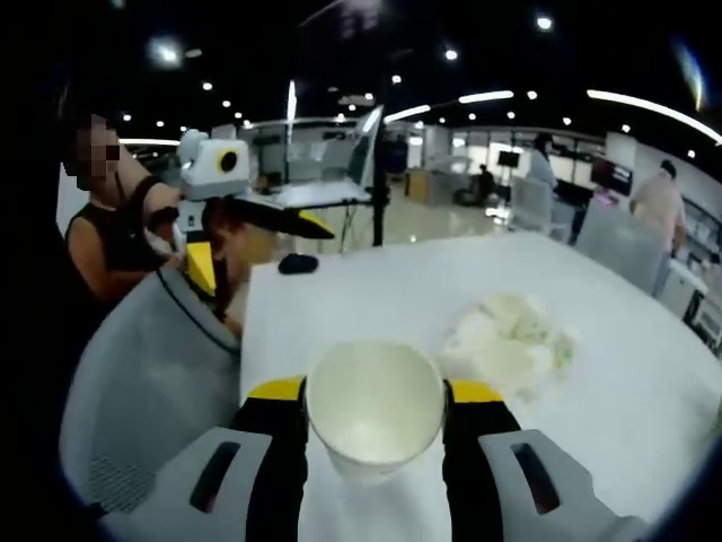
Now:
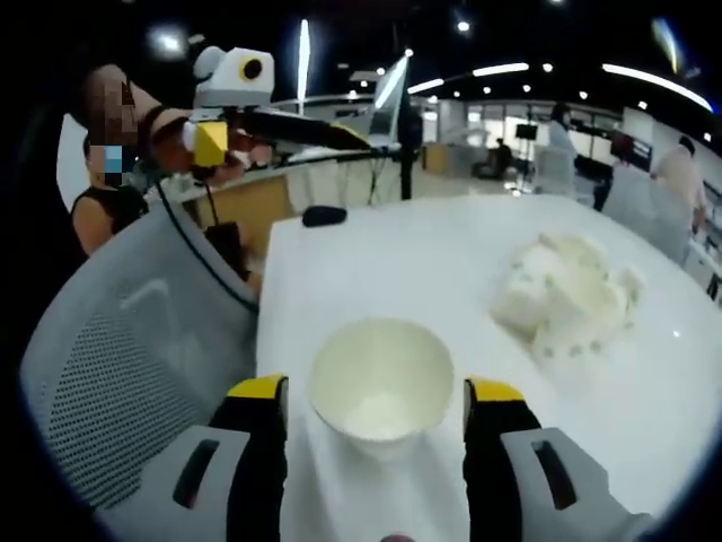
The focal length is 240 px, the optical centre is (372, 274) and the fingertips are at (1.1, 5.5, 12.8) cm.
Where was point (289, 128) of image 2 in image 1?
[265, 214]
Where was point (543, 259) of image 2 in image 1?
[475, 327]
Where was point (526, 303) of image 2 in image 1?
[453, 367]
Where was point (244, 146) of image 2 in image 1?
[227, 225]
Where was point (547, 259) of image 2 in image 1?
[480, 327]
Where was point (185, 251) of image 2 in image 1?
[174, 307]
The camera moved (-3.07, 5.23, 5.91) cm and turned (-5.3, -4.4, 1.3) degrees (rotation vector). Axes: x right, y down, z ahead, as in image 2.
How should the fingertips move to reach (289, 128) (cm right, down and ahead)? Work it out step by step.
Same point in image 1: (265, 214)
Lens distortion: too large to triangulate
Estimated depth: about 19.3 cm
Right of the camera: about -8.2 cm
Down from the camera: about -14.4 cm
Offset = (right, down, depth) - fingertips = (-8.2, -14.4, 19.3) - (1.1, 5.5, 12.8) = (-9.3, -19.9, 6.5) cm
Between the fingers? no
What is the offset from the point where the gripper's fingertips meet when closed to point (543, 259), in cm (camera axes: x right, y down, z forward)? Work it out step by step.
Same point in image 1: (475, 327)
Lens distortion: too large to triangulate
Estimated depth: about 21.6 cm
Right of the camera: about 18.8 cm
Down from the camera: about -1.7 cm
Offset = (right, down, depth) - fingertips = (18.8, -1.7, 21.6) - (1.1, 5.5, 12.8) = (17.7, -7.2, 8.8) cm
Between the fingers? no
